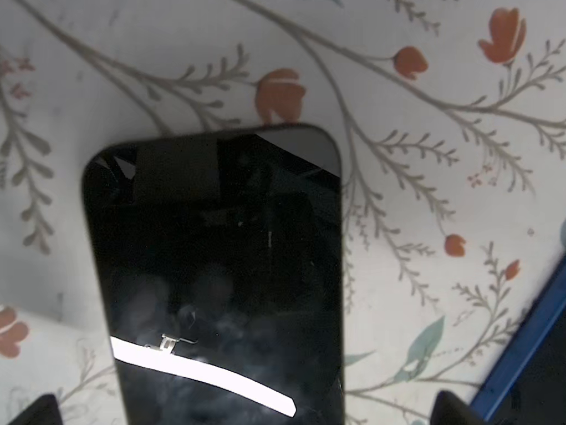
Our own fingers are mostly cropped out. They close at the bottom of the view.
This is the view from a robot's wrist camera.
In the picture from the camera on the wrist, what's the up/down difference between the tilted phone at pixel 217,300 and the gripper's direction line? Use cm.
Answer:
up: 1.1
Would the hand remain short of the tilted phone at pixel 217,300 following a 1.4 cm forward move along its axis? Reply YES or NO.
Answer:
YES.
